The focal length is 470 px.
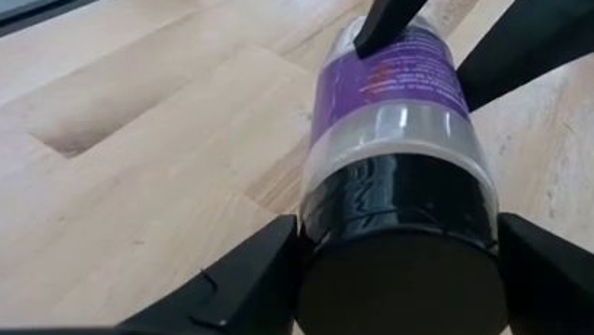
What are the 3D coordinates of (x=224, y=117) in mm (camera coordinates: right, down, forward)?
(-36, -26, 242)

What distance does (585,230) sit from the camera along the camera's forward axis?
229mm

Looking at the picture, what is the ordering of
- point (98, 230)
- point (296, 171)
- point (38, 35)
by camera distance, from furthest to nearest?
point (38, 35) > point (296, 171) > point (98, 230)

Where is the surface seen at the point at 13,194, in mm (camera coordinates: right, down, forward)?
(-108, 10, 193)

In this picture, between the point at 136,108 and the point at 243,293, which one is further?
the point at 136,108

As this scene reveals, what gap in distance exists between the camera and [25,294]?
6.56 inches

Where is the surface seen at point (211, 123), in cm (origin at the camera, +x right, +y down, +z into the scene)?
(-4.1, -2.2, 23.8)

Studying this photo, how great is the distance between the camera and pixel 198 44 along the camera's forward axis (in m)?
0.28

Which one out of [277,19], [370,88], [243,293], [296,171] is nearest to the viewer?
[243,293]

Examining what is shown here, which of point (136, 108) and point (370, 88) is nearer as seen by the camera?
point (370, 88)

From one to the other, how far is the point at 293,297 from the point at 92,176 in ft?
0.46

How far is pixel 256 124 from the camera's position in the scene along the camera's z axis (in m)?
0.24

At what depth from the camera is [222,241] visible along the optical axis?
0.19m

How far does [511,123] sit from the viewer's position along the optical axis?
283 millimetres

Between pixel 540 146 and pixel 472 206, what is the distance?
221 millimetres

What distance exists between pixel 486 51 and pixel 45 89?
20.1cm

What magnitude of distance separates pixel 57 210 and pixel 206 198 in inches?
2.18

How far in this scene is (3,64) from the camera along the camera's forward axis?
9.54 inches

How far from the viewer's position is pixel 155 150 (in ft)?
0.72

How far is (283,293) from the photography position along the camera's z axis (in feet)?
0.28

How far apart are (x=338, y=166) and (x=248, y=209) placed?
0.373 ft

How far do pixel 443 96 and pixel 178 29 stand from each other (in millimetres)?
217

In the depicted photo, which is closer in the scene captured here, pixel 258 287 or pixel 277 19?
pixel 258 287
